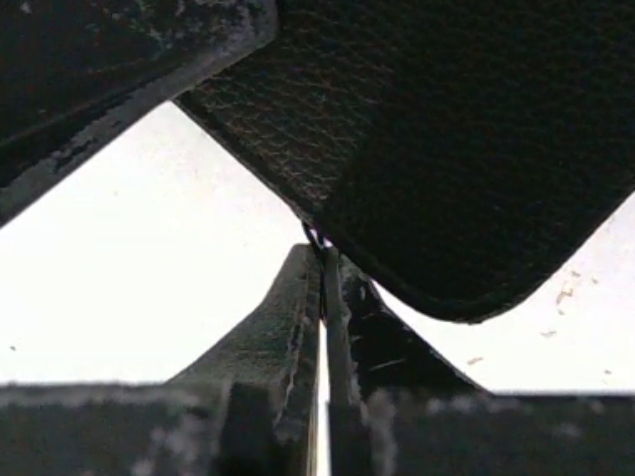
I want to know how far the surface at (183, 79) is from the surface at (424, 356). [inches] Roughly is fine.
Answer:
Around 2 in
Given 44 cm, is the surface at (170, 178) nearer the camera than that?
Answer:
Yes
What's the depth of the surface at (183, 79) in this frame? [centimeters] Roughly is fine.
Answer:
Around 10 cm
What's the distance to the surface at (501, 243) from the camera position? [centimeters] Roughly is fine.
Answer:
Around 13 cm
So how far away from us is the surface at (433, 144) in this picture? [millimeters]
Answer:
Around 124 mm
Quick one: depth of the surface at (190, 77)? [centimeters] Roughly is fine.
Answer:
Around 10 cm
